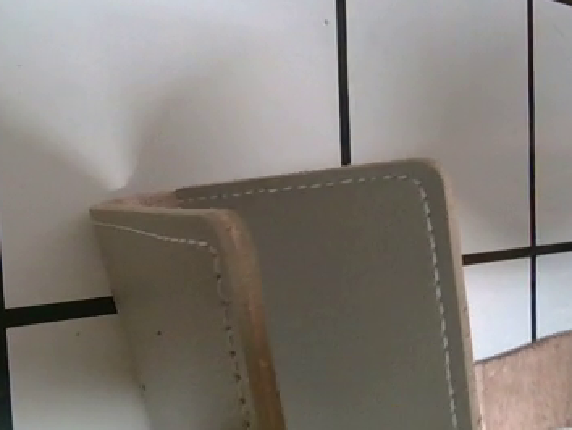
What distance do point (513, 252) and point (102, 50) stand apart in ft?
0.555

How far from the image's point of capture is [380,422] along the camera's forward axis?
0.116 meters

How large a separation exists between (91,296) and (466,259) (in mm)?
135

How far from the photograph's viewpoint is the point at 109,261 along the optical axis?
131 millimetres

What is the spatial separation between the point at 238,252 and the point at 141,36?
95 millimetres

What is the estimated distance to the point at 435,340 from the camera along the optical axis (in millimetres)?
107

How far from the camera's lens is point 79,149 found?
138mm

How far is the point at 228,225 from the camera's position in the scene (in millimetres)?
69

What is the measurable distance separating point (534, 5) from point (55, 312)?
21.2cm

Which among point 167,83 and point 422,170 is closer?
point 422,170

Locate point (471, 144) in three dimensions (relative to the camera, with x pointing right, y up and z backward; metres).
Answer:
(0.064, 0.024, -0.226)

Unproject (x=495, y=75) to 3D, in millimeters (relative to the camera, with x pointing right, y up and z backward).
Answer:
(75, 50, -236)

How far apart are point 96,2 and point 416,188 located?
0.084m

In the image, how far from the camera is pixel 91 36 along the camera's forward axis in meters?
0.140

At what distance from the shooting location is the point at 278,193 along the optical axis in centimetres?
11.8

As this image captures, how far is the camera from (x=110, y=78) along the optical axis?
0.142 m

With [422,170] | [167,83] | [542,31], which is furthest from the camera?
[542,31]

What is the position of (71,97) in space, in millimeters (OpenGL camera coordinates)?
(-46, 25, -137)

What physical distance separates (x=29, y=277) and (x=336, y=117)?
0.097 m

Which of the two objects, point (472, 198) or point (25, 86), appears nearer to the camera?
point (25, 86)

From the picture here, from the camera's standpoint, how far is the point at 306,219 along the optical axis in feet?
0.378

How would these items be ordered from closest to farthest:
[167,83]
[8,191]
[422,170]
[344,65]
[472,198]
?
[422,170]
[8,191]
[167,83]
[344,65]
[472,198]

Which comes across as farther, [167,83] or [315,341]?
[167,83]
